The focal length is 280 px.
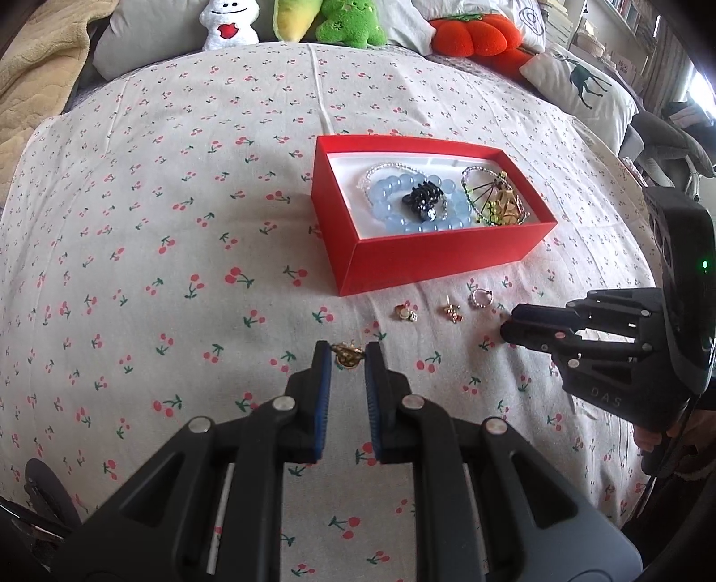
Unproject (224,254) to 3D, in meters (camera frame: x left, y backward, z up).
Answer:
(0.079, -0.166, 0.018)

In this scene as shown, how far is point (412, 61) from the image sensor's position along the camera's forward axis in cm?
35.0

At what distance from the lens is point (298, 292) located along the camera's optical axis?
163 mm

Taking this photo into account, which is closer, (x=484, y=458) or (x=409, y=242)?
(x=484, y=458)

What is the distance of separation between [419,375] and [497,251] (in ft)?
0.354

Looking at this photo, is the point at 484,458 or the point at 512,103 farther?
the point at 512,103

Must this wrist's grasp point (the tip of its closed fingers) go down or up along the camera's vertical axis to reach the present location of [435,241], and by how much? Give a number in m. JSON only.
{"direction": "up", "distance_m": 0.057}

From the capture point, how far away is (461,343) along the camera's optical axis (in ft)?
0.549

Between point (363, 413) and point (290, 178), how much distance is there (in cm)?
18.0

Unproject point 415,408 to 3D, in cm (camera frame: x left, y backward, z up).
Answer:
(-2.0, -7.2, -3.6)

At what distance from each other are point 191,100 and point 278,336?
31.8cm

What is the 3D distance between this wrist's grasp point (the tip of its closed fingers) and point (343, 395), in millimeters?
29

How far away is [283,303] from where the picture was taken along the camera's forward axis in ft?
0.517

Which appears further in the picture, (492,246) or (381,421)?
(492,246)

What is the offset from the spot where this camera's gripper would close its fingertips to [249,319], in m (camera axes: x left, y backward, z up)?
(0.055, -0.019, 0.014)

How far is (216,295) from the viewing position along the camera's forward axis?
15.2cm

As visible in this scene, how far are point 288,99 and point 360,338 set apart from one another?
0.295 meters

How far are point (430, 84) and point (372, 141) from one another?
0.286m

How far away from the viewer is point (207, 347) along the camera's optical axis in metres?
0.138

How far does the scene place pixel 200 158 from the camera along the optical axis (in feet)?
0.690

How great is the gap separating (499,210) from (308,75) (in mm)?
300

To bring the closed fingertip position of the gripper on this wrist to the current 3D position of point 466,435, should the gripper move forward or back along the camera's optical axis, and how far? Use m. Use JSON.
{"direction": "back", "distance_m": 0.067}

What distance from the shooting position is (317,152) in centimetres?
16.6

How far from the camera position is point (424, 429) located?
0.207 ft

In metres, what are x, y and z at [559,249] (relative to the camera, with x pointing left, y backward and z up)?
(-0.229, -0.229, 0.036)

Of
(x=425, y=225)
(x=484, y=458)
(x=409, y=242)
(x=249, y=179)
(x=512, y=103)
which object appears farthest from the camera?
(x=512, y=103)

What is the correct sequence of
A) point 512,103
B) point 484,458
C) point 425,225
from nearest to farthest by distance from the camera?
point 484,458 < point 425,225 < point 512,103
